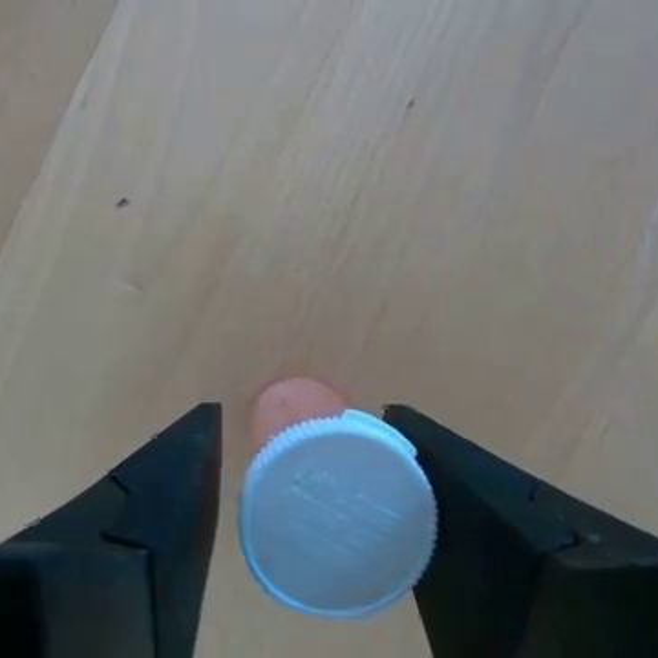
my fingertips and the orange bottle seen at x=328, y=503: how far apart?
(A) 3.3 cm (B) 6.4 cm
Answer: A
